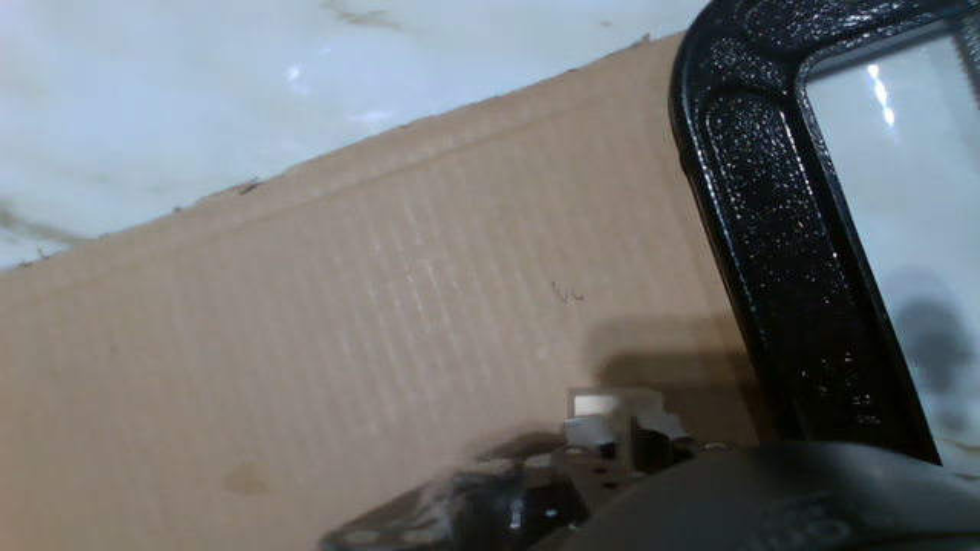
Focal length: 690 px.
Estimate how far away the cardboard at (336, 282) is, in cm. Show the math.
Physical span ~ 13.1 cm
Edge pixels: (308, 163), (388, 498)
Apparent span = sqrt((388 - 308)**2 + (498 - 163)**2) = 344 px
Distance from the camera = focal length * physical span / apparent span = 690 * 13.1 / 344 = 26.3 cm
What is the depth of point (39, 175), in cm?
27.1
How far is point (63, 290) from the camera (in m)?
0.264
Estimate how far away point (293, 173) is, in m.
0.268
